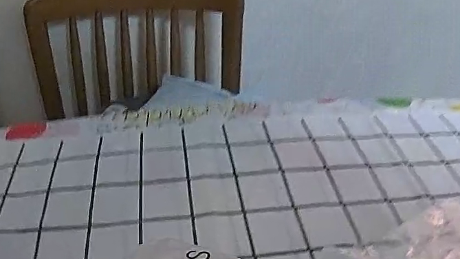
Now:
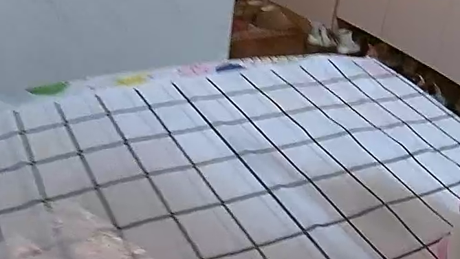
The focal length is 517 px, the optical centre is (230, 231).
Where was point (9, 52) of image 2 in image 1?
[280, 60]
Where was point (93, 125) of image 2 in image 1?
[447, 140]
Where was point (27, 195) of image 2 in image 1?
[413, 190]
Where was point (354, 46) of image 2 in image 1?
out of view
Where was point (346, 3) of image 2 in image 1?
out of view
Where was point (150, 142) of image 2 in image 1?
out of view
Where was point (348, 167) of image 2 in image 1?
out of view
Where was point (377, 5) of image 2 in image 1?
out of view
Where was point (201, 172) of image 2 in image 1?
out of view
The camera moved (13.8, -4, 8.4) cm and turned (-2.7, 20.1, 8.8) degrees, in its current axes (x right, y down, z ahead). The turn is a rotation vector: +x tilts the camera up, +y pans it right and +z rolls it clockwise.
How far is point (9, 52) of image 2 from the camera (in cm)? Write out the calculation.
Match in image 1: (280, 60)
Lens distortion: too large to triangulate
Depth ≈ 103.2 cm
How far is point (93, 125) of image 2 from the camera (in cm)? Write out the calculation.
Match in image 1: (447, 140)
Lens distortion: too large to triangulate
Depth ≈ 42.0 cm
